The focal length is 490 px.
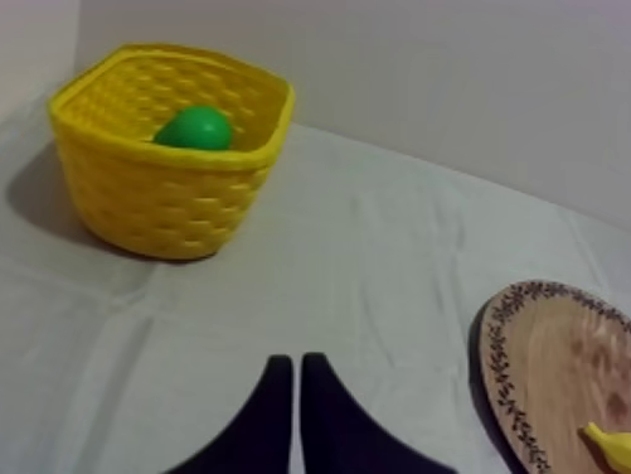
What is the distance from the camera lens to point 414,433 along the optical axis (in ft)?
1.016

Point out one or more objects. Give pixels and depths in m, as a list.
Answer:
- basket (179,189): 0.320 m
- green fruit (195,130): 0.399 m

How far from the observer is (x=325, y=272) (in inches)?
16.68

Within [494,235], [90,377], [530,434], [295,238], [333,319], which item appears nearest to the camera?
[90,377]

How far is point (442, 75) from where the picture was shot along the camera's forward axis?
603 mm

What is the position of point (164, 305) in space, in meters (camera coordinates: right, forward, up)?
(-0.112, 0.347, -0.051)

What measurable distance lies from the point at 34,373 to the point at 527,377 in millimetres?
369

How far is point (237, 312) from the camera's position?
14.23 inches

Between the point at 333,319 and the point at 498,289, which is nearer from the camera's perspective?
the point at 333,319

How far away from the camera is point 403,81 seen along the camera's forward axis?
612 mm

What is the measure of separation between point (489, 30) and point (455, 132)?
0.495 ft

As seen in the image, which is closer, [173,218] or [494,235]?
[173,218]

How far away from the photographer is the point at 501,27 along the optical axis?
1.838ft

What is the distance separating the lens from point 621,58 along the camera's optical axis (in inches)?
21.98

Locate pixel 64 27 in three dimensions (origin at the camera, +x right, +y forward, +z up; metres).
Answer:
(-0.335, 0.552, 0.287)

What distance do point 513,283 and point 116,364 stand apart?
391 millimetres

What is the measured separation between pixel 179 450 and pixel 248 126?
1.062 feet

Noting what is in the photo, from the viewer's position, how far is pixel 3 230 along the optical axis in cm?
35.9
